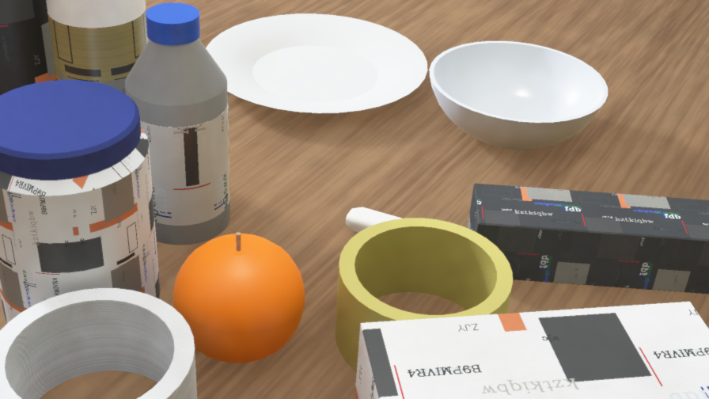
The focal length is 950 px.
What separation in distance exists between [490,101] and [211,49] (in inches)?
9.15

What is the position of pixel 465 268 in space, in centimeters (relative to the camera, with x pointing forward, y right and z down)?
(54.2, 6.3, 3.9)

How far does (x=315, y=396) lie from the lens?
49.1 centimetres

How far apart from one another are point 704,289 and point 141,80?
0.356m

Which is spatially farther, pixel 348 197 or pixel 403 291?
pixel 348 197

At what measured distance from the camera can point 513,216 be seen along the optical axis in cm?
56.5

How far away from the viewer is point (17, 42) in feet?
1.999

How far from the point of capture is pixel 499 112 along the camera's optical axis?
749 millimetres

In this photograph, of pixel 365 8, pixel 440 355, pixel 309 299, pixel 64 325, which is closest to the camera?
pixel 440 355

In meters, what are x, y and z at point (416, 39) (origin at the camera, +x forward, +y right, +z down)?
(0.863, 0.056, -0.144)

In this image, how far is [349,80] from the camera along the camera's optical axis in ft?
2.560

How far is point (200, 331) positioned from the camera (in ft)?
1.562

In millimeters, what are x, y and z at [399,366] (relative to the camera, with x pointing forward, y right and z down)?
(429, 20, 75)

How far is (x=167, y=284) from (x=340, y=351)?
115 millimetres

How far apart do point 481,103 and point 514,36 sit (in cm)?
15.3

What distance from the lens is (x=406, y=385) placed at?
1.374ft

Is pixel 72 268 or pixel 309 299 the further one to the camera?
pixel 309 299

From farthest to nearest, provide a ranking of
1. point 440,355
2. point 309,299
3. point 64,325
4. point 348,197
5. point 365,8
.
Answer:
point 365,8
point 348,197
point 309,299
point 64,325
point 440,355

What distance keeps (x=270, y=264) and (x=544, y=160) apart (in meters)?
0.290

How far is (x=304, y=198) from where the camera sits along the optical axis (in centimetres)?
64.1

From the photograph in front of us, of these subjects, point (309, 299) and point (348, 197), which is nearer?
point (309, 299)

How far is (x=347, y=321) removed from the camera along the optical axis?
0.498 metres

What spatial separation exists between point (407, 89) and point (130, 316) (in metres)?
0.344
